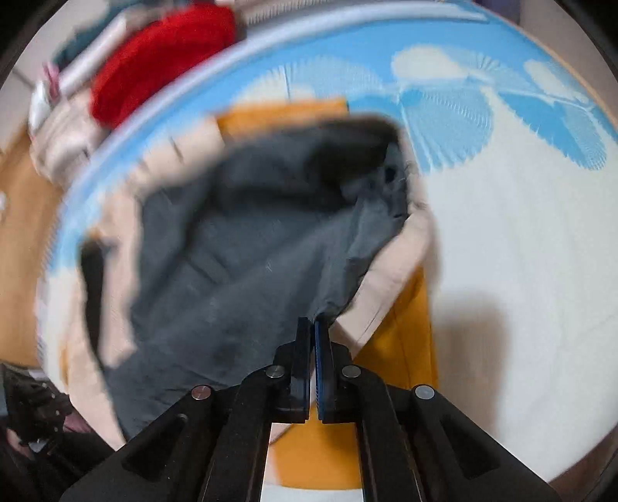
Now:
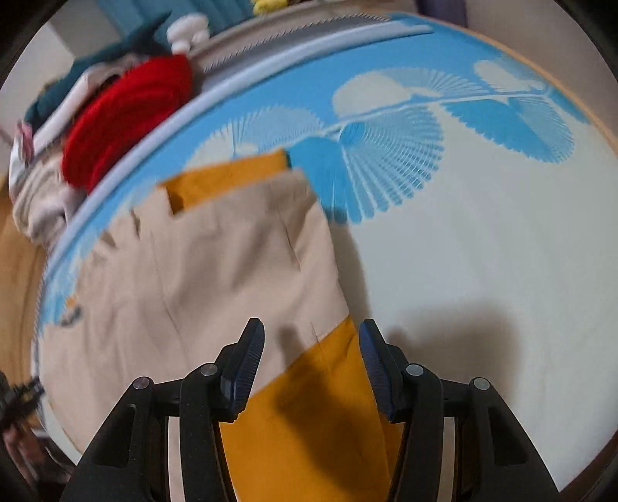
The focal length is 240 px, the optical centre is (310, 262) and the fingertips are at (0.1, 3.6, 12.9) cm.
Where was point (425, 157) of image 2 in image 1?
[477, 132]
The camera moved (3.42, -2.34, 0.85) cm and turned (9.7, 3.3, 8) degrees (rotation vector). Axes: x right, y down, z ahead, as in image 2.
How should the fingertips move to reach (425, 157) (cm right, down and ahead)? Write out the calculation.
Match in image 1: (477, 132)
Lens distortion: too large to triangulate
Depth ≈ 21.4 cm
Right of the camera ≈ 12.2 cm
Down from the camera ≈ -11.1 cm
From the fingertips = (right, down, depth) - fingertips = (12.2, -11.1, 21.4) - (0.1, 3.6, 12.9) = (12.1, -14.7, 8.5) cm
Is that point where the fingertips would close? no
